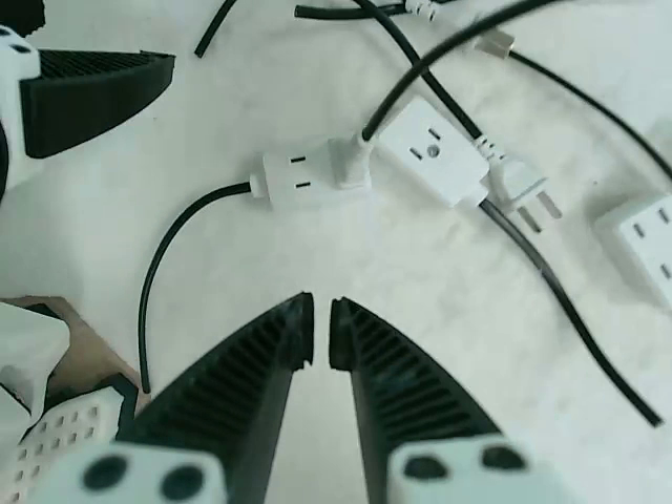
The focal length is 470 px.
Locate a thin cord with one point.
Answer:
(153, 270)

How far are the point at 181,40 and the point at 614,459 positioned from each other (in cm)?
28.8

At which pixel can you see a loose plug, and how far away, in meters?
(520, 189), 0.219 meters

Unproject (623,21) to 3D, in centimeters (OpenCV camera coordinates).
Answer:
(13.3, -11.0, 22.6)

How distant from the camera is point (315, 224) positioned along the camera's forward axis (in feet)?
0.750

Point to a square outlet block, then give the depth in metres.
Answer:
[431,152], 0.210 metres

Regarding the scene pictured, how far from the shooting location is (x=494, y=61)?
0.747ft

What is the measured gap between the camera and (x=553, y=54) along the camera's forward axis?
8.93 inches

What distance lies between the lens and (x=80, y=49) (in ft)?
0.767

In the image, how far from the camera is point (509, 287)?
225 millimetres

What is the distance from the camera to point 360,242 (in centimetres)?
22.8

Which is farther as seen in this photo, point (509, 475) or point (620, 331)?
point (620, 331)

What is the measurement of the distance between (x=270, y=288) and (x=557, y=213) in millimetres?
142

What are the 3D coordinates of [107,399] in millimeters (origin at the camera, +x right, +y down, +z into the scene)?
(-106, 66, 212)

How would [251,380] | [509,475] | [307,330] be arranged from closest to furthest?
[509,475]
[251,380]
[307,330]

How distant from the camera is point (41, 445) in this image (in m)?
0.202

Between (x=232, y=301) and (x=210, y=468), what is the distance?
16.0 centimetres

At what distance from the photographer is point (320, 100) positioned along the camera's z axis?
22.9cm

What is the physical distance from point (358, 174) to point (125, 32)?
0.442 feet

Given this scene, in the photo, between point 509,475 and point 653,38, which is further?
point 653,38
